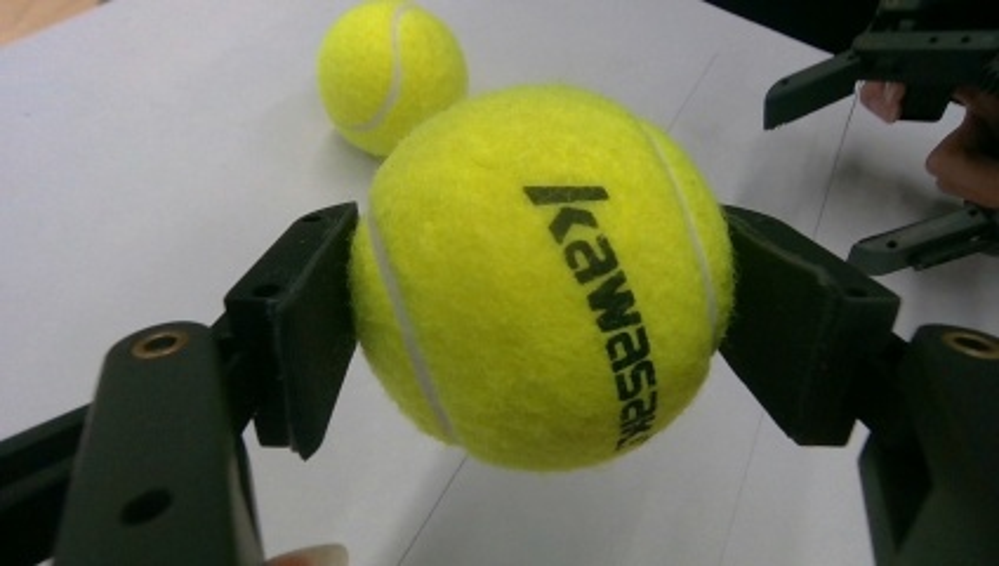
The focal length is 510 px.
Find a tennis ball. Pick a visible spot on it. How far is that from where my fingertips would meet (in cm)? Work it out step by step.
Where the fingertips would meet: at (522, 260), depth ≈ 10.8 cm
Tennis ball: at (543, 253), depth ≈ 5.9 cm
Forward = object depth - fingertip depth = 5.9 - 10.8 = -4.9 cm
Right of the fingertips ≈ 0.0 cm
Down from the fingertips ≈ 0.1 cm
Distance = sqrt(forward^2 + right^2 + down^2) = sqrt((-4.9)^2 + 0.0^2 + 0.1^2) = 4.9 cm
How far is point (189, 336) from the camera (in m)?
0.069
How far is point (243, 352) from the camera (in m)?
0.072
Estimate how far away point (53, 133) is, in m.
0.230
